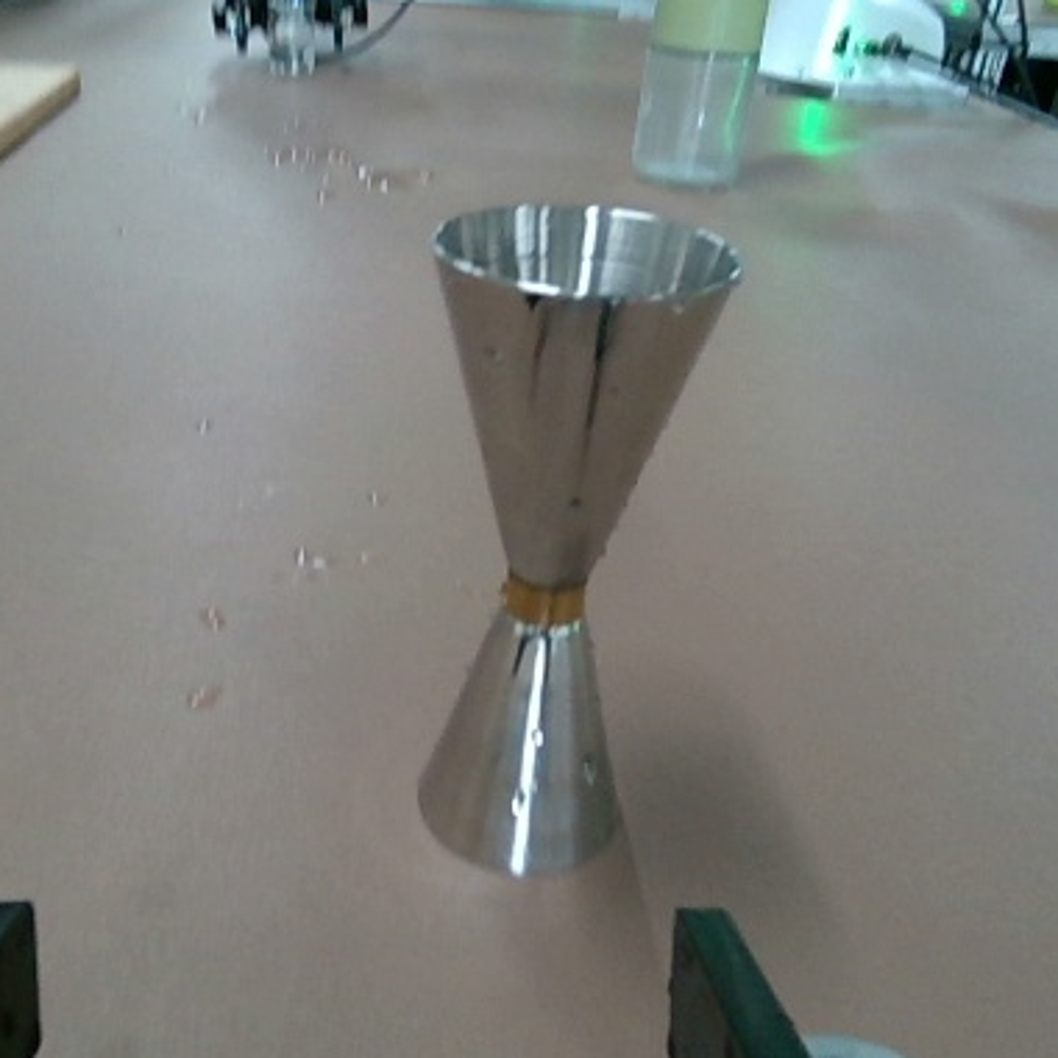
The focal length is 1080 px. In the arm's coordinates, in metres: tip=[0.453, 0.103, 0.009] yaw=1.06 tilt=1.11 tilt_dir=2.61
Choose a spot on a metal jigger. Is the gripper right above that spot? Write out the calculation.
Metal jigger: pixel (580, 310)
Where the gripper would land: (360, 1016)
Error right in the picture ≈ 0.029 m
Error up in the picture ≈ 0.032 m
Picture right, in the arm's axes = (cos(yaw), sin(yaw)) = (cos(1.06), sin(1.06)) = (0.489, 0.872)
Picture up, in the arm's axes = (-sin(yaw), cos(yaw)) = (-0.872, 0.489)
Move = error right * picture right + error up * picture up = 0.029 * (0.489, 0.872) + 0.032 * (-0.872, 0.489) = (-0.014, 0.041) m
New position = tip + move = (0.453, 0.103) + (-0.014, 0.041) = (0.439, 0.144) m
Length of the move = sqrt((-0.014)^2 + 0.041^2) = 0.043 m
Lined up (within 0.02 m)? 0.043 >= 0.02, so no
